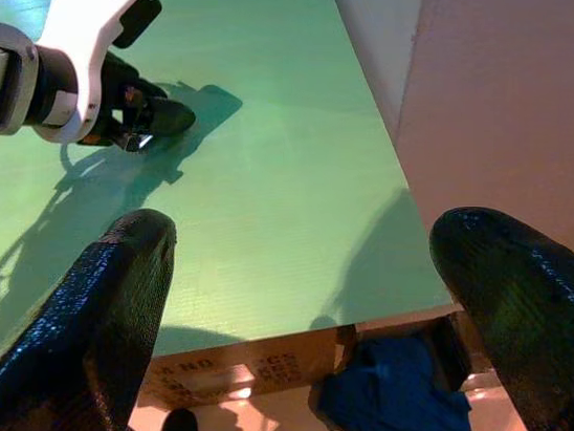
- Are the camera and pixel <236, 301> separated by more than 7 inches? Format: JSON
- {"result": true}
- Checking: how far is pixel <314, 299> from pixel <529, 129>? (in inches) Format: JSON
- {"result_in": 10.1}
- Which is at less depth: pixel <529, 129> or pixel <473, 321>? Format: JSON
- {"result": "pixel <473, 321>"}
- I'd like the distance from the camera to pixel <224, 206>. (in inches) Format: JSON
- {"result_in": 12.2}
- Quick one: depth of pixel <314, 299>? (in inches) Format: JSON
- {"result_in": 10.5}
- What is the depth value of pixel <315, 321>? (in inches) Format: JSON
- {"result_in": 10.2}
